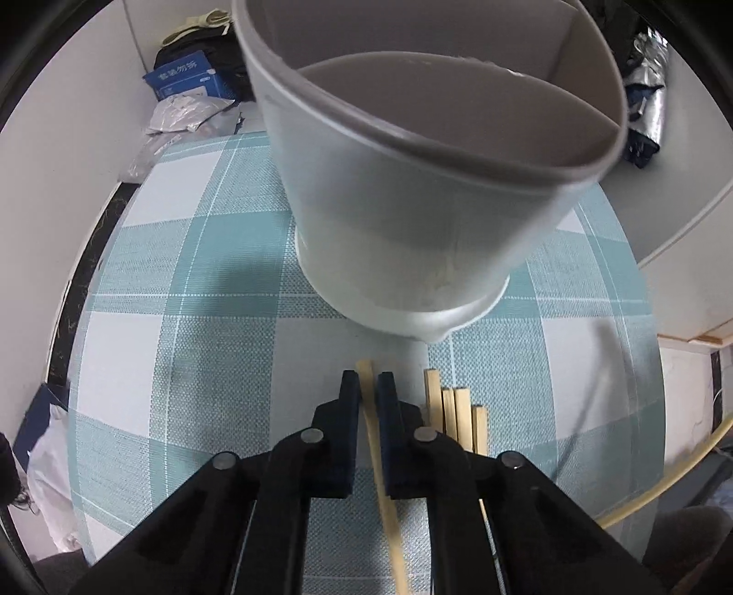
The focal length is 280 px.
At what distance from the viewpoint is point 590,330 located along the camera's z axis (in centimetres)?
14.2

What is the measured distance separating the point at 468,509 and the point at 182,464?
0.433ft

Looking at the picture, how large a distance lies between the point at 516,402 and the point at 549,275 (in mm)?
87

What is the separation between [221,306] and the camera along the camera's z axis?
0.14 meters

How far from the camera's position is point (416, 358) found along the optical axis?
0.13m

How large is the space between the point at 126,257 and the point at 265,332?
130mm

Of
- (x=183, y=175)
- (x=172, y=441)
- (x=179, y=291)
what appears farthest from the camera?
(x=183, y=175)

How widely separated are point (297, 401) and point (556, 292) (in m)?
0.16

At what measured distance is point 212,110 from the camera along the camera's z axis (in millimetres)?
685

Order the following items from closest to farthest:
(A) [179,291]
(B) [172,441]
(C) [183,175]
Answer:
1. (B) [172,441]
2. (A) [179,291]
3. (C) [183,175]

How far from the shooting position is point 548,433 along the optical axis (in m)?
0.12

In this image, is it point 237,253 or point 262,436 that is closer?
point 262,436

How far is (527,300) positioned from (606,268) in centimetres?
10.0

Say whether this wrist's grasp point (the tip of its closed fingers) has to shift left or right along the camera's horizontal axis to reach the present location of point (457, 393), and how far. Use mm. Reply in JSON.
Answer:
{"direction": "right", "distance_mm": 42}

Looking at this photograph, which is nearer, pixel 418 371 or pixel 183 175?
pixel 418 371

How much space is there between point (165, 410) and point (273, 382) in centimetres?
6.5

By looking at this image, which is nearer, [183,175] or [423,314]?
[423,314]

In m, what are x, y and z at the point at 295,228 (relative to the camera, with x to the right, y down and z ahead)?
(-0.041, -0.049, 0.157)

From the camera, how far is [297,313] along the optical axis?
13.8 centimetres

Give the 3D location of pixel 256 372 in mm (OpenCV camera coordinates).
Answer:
(-52, 29, 126)

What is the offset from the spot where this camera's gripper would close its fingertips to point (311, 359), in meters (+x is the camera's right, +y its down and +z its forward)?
(-0.026, -0.012, 0.000)

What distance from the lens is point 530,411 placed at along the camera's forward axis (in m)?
0.12

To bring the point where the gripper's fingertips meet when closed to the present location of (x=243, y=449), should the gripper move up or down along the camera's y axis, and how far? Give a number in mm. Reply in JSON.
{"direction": "down", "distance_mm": 29}

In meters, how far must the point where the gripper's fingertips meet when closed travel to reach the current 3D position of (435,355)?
0.04

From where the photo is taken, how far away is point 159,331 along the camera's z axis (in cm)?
12.8

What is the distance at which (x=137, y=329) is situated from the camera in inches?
5.01

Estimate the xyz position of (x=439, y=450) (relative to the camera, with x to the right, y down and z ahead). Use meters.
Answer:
(0.020, 0.037, 0.068)
